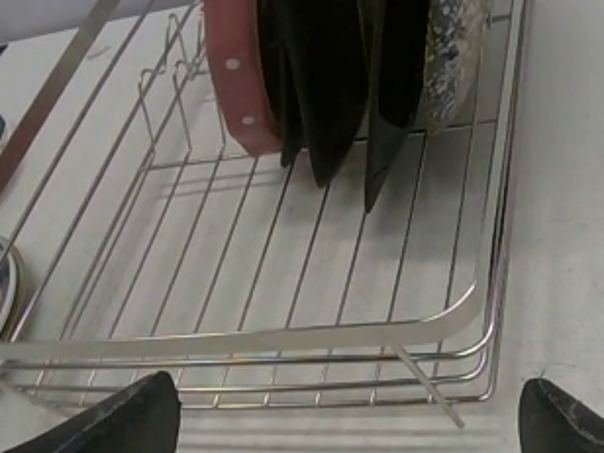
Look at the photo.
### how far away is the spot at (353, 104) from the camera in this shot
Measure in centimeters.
About 44.6 centimeters from the camera.

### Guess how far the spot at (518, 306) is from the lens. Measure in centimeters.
Somewhere near 39.7 centimeters.

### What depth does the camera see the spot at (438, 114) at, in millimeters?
The camera is 377 millimeters from the spot at (438, 114).

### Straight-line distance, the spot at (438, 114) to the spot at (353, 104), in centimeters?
Looks like 7.9 centimeters.

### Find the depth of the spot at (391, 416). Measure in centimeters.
The camera is 38.2 centimeters from the spot at (391, 416).

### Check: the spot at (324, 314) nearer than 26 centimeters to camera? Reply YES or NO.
NO.

